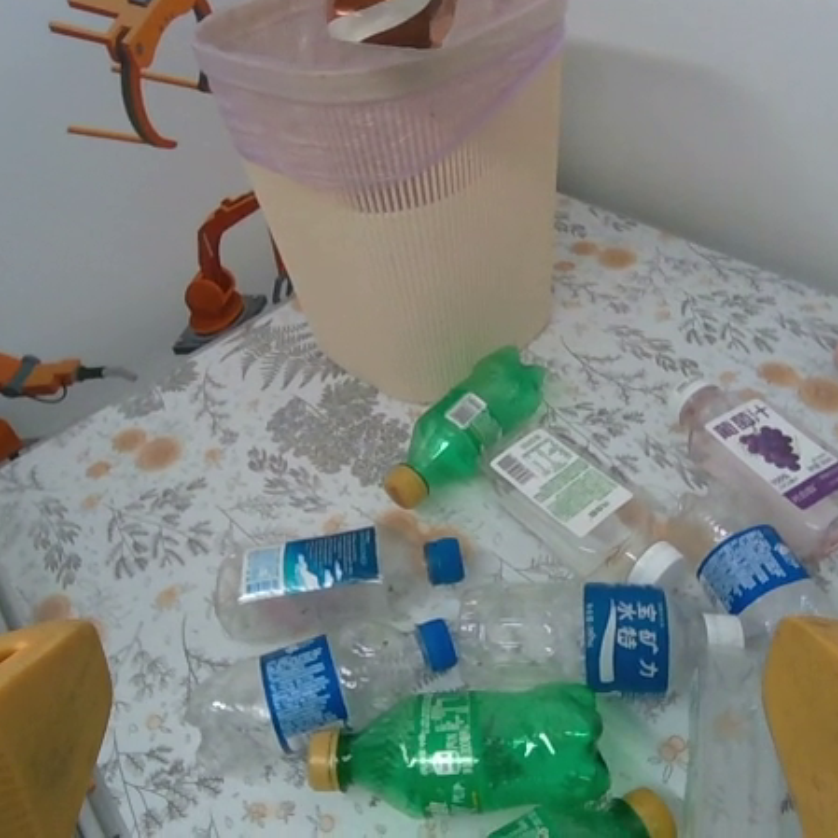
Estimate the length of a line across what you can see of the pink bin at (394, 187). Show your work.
True size ≈ 24.2 cm
Edges: (270, 229), (558, 110)
Size in the image = sqrt((558 - 270)^2 + (229 - 110)^2) = 312 px
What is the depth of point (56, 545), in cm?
59.5
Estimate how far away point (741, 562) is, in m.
0.437
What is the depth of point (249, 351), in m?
0.750
